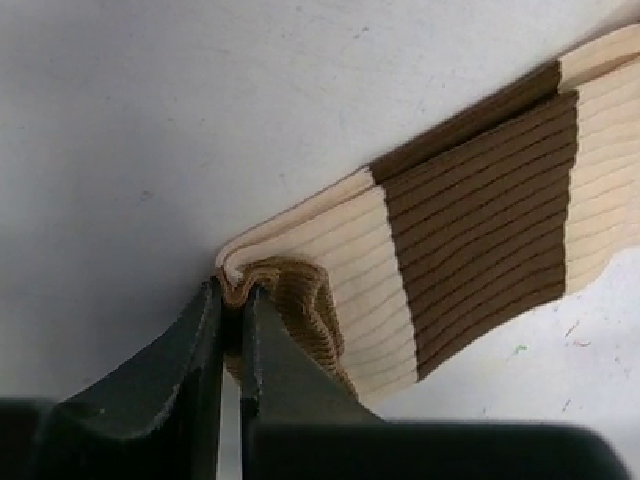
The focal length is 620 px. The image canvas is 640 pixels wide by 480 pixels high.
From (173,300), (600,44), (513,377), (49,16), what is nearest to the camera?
(49,16)

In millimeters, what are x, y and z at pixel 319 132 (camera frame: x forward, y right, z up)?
(148, 0, 26)

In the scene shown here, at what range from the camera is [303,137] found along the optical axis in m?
0.146

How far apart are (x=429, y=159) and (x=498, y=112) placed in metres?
0.025

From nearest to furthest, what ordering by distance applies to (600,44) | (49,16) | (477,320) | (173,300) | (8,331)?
1. (49,16)
2. (8,331)
3. (173,300)
4. (600,44)
5. (477,320)

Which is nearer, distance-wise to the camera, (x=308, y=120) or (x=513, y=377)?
(x=308, y=120)

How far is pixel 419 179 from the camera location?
171 mm

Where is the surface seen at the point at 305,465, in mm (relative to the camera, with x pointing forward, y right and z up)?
(32, -1, -12)

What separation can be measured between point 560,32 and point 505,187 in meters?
0.046

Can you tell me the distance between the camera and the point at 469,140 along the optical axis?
0.176m

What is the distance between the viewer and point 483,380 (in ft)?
0.804

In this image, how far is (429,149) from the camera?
0.558 feet

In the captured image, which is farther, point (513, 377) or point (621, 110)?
point (513, 377)

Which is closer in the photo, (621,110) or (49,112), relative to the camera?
(49,112)

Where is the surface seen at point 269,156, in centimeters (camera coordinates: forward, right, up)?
(14.3, -1.2, 2.0)

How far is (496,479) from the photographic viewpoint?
3.3cm

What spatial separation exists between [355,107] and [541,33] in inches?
2.47

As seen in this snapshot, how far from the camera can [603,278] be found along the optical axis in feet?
0.848

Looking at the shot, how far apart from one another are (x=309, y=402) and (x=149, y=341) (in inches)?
3.15

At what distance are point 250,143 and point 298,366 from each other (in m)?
0.062

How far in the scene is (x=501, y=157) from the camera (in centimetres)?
18.4

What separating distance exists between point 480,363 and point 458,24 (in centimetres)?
13.2

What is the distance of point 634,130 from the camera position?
0.207m
